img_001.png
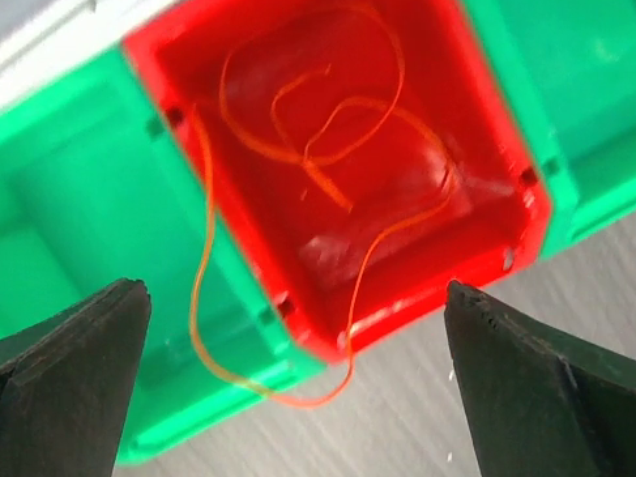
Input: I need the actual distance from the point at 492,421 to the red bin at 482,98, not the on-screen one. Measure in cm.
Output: approx. 12.9 cm
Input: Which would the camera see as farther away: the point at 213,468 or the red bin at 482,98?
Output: the point at 213,468
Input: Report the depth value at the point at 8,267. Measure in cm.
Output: approx. 24.9 cm
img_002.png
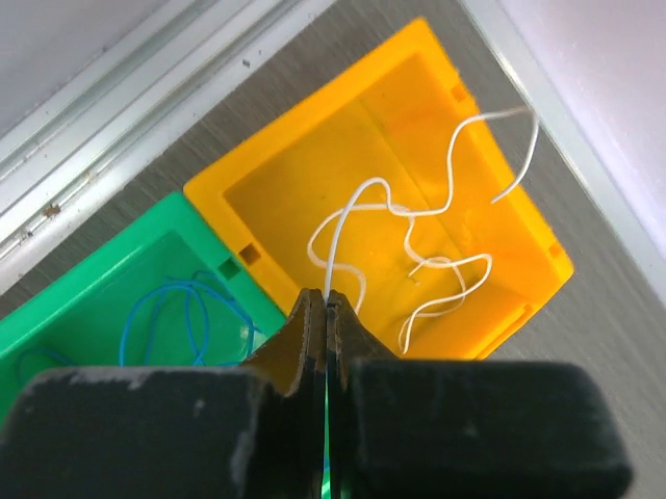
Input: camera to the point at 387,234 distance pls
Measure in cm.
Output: approx. 25.2 cm
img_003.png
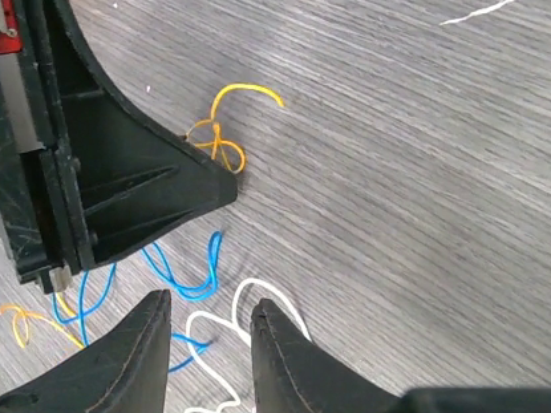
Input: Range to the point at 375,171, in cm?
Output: approx. 21.1 cm
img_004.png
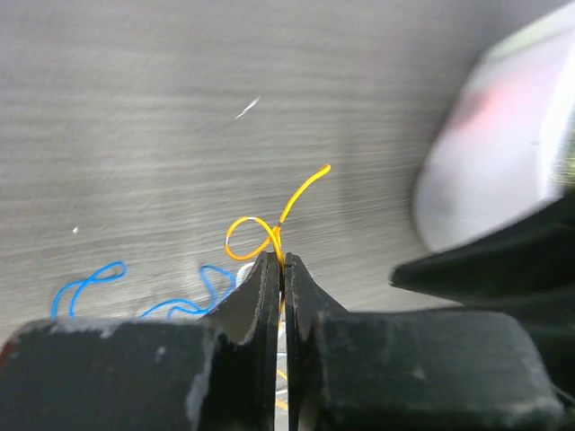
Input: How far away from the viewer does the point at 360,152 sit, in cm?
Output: approx. 34.7 cm
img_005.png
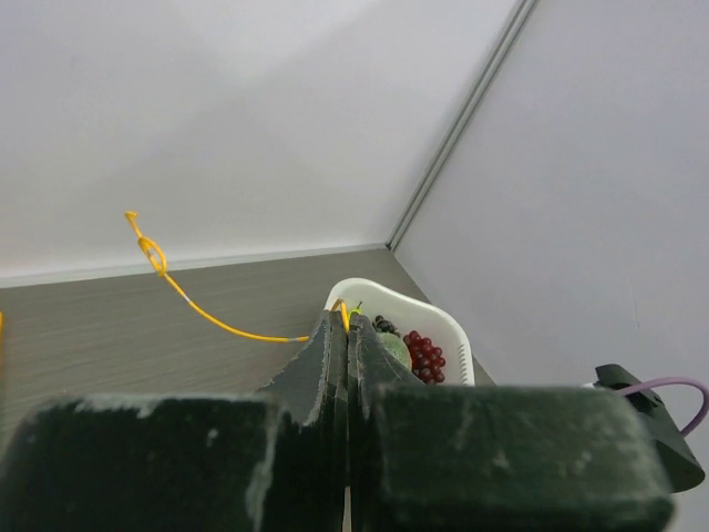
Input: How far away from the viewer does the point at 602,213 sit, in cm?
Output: approx. 82.8 cm
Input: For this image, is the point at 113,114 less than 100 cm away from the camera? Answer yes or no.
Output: yes
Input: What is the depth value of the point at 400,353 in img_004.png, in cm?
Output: approx. 3.2 cm
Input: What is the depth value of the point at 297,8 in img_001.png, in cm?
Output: approx. 24.3 cm
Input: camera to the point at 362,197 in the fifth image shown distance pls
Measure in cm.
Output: approx. 109.7 cm
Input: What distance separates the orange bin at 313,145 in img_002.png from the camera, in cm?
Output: approx. 23.5 cm
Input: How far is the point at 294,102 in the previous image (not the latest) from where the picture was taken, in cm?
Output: approx. 31.4 cm
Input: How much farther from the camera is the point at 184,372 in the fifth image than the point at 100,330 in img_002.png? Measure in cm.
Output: 52.7 cm
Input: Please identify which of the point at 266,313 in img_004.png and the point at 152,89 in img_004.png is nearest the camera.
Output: the point at 266,313 in img_004.png
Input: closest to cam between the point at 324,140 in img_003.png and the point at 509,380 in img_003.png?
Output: the point at 509,380 in img_003.png
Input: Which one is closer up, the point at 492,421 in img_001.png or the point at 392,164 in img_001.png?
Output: the point at 492,421 in img_001.png
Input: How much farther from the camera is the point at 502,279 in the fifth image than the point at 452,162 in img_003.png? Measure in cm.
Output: 82.5 cm
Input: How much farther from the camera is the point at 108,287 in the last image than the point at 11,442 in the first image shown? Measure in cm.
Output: 72.6 cm
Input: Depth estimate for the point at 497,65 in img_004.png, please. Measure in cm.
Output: approx. 36.8 cm
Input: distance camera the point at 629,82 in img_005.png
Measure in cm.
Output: approx. 77.0 cm
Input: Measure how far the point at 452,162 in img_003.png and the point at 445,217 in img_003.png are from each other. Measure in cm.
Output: approx. 2.0 cm
